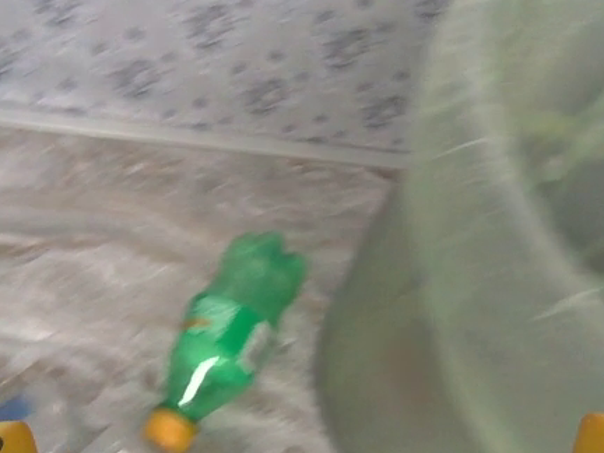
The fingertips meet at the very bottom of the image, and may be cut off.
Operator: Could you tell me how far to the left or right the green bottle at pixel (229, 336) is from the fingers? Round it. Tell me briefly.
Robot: 5 cm left.
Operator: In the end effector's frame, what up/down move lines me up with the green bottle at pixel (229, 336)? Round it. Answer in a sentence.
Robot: It's 13 cm down in the gripper's frame.
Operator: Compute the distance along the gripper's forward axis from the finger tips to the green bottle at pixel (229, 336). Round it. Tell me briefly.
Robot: The green bottle at pixel (229, 336): 22 cm.
